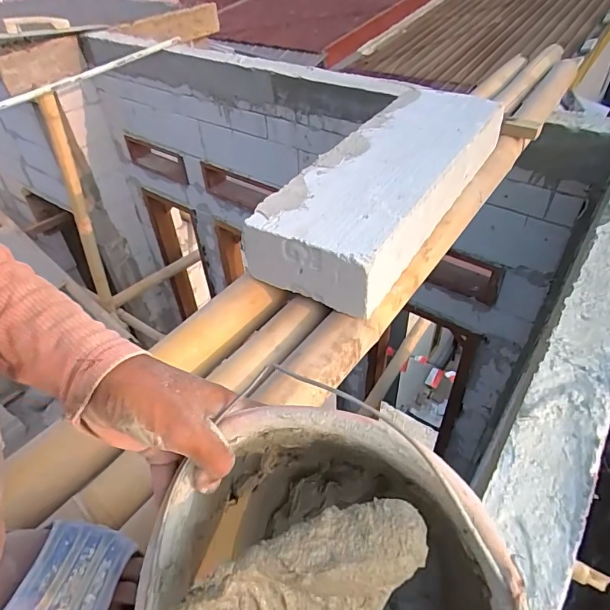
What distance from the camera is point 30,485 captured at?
451 mm

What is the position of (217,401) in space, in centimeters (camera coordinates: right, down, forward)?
(-6.0, 6.6, 30.2)

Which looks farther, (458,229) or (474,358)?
(474,358)

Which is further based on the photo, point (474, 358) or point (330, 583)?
point (474, 358)

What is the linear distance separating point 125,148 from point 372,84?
1650 mm

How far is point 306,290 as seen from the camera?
60.9 centimetres

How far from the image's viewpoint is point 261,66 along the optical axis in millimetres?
1645

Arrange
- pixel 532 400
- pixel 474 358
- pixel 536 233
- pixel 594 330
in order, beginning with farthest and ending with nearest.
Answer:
1. pixel 474 358
2. pixel 536 233
3. pixel 594 330
4. pixel 532 400

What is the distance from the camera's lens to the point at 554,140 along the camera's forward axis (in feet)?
3.605

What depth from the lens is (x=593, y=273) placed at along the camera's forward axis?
0.704 meters

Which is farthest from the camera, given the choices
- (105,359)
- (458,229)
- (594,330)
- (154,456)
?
(458,229)

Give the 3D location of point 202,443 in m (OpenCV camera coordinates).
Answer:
(-0.065, 0.087, 0.278)

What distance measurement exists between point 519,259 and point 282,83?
101.8cm

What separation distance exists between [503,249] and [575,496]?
105.4cm

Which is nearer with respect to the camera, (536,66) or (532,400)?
(532,400)

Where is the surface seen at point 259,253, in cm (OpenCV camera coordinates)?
(-6.3, -7.1, 61.7)

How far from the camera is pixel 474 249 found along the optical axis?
1.438 metres

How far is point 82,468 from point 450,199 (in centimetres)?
65.0

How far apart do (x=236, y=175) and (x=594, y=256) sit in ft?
5.312

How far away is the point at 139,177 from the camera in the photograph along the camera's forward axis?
256.2 cm

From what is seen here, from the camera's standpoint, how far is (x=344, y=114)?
1.505 metres

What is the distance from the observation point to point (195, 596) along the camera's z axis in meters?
0.244

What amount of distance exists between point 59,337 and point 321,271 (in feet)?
1.101
